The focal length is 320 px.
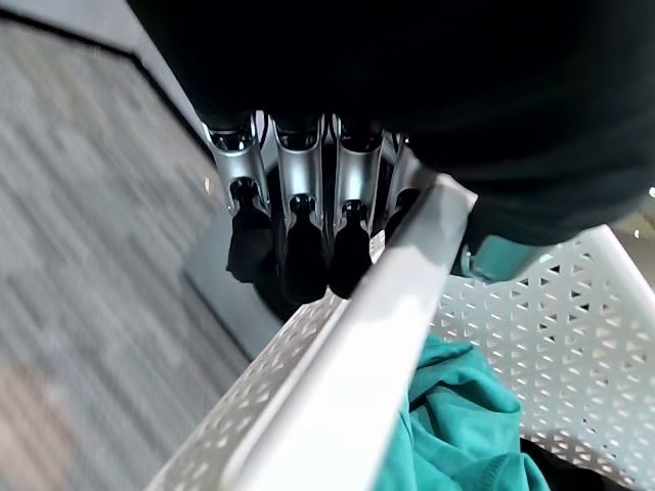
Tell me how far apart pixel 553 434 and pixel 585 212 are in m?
0.241

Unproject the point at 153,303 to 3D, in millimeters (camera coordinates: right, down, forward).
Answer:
(-461, 101, 817)

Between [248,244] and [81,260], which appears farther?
[81,260]

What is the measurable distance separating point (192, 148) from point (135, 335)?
3.140 feet

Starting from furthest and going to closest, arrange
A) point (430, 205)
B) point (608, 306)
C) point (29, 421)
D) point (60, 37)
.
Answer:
point (60, 37)
point (29, 421)
point (608, 306)
point (430, 205)

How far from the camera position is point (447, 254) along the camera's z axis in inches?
3.40

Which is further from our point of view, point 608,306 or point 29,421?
point 29,421

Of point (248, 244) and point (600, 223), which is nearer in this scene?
point (600, 223)

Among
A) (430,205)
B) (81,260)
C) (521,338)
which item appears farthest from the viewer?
(81,260)

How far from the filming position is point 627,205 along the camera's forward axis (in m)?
0.063

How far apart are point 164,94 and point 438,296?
179.8 centimetres

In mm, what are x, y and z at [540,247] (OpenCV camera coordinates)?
(53, -4, 83)

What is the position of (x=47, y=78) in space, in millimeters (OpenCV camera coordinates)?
(-967, -626, 1071)

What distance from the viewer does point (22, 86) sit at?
0.973 meters

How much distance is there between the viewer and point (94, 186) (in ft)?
3.043

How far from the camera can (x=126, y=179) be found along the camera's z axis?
1026 millimetres

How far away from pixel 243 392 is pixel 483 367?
15.2 centimetres

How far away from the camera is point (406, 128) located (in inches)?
2.51

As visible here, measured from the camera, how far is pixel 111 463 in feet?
1.872

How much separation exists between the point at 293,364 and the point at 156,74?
5.721ft

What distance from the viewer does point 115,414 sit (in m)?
0.621

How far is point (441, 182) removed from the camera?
10.4 cm

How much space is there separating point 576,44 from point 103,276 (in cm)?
94.6
